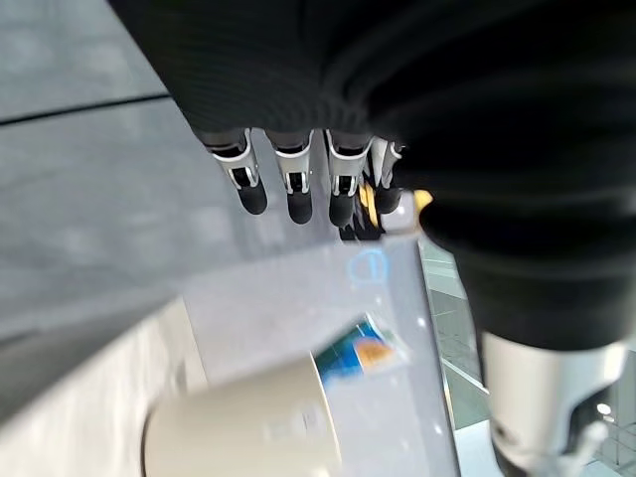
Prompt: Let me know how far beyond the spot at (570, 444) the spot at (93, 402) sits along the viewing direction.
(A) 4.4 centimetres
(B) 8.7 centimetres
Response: (B)

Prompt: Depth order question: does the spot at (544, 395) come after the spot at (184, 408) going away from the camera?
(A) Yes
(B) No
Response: (B)

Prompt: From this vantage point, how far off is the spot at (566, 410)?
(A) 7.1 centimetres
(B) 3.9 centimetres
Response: (A)

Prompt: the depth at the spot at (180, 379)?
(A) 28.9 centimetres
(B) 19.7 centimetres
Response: (A)

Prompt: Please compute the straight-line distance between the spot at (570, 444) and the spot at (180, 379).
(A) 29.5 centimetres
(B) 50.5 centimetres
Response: (A)

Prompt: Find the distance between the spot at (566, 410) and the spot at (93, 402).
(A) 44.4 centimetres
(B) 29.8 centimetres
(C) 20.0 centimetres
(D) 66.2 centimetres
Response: (C)

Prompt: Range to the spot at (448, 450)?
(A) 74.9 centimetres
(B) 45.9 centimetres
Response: (B)

